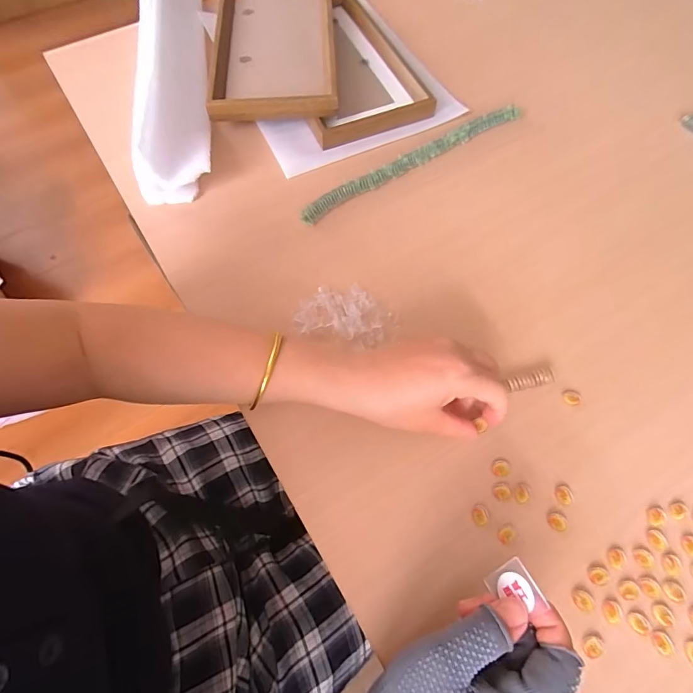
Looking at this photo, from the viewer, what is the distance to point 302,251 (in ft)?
1.431

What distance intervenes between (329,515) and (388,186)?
1.130 ft

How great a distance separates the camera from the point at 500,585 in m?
0.259

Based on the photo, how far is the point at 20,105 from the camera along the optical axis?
1581 mm

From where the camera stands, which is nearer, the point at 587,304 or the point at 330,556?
the point at 330,556

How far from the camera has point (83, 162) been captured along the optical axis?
1470mm

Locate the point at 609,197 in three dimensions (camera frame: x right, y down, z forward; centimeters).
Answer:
(29.2, -16.6, 47.2)

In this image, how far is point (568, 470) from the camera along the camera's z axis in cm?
34.5

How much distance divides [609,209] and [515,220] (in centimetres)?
10.9

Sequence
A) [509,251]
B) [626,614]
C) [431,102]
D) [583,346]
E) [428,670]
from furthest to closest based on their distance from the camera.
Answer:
[431,102], [509,251], [583,346], [626,614], [428,670]

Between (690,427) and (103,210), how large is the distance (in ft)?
5.230

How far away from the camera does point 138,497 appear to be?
41.0 cm

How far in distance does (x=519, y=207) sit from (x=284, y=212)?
0.843ft

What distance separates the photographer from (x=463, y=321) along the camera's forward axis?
40.5 centimetres

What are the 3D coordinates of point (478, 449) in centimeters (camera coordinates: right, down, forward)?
(10.9, 8.6, 35.1)

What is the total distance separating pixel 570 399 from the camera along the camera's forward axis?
0.370 m

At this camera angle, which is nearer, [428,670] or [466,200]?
[428,670]

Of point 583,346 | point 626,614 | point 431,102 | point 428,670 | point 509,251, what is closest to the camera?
point 428,670

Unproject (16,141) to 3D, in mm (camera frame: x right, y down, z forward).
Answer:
(-1185, -734, 1518)

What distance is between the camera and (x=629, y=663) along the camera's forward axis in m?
0.292

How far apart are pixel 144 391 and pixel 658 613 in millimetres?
410

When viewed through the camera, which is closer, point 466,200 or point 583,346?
point 583,346

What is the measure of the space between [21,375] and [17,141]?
1.744 meters
